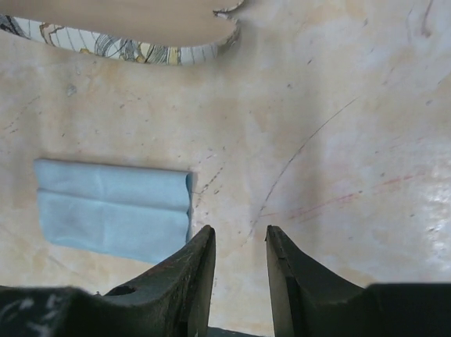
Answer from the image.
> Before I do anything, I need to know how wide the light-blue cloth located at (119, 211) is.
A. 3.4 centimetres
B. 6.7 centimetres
B. 6.7 centimetres
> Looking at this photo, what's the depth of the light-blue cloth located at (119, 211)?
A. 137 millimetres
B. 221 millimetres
B. 221 millimetres
